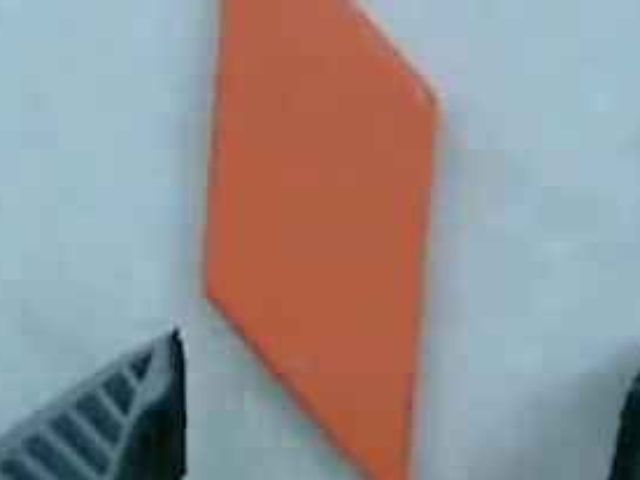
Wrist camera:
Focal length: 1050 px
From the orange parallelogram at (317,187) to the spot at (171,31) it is 3 cm.
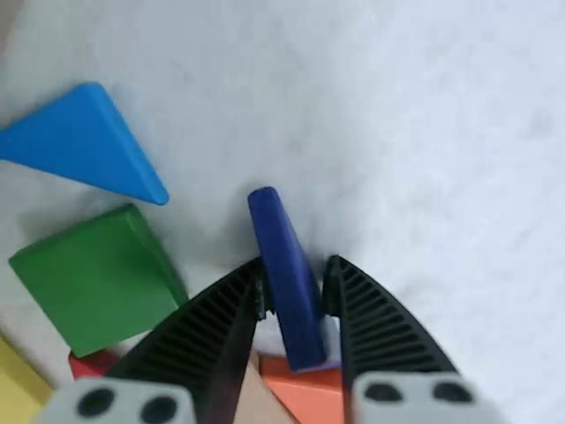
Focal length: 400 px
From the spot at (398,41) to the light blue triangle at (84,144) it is 8 cm.
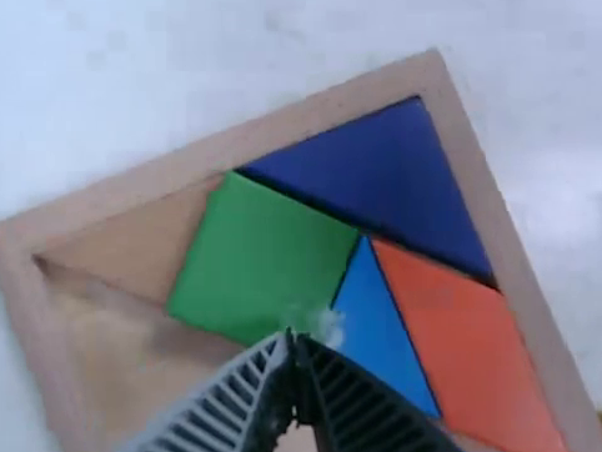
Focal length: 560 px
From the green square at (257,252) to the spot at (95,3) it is 8 cm.
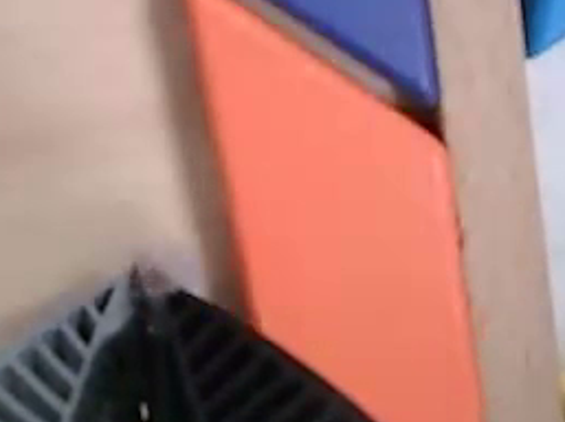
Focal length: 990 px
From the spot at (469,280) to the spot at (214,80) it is 4 cm.
